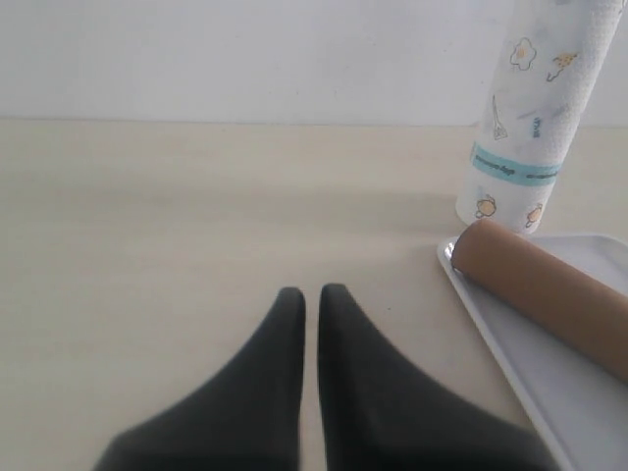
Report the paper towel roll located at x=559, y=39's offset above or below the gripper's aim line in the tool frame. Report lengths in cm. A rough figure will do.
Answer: Up by 7 cm.
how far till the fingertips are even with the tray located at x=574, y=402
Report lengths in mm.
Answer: 144 mm.
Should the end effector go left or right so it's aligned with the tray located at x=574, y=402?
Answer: Right.
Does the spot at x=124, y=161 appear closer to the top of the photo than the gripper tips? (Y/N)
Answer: Y.
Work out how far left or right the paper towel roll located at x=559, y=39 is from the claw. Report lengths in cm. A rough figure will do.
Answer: Right by 19 cm.
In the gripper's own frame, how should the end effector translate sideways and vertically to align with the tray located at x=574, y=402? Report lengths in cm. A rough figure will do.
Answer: Right by 16 cm, down by 15 cm.
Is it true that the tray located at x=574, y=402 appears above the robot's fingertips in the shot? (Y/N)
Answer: N.
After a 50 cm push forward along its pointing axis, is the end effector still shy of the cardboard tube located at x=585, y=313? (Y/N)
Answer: N.
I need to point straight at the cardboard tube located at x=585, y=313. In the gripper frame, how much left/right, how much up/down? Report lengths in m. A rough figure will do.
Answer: Right by 0.18 m, down by 0.11 m.
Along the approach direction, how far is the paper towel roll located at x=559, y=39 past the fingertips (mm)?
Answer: 301 mm.
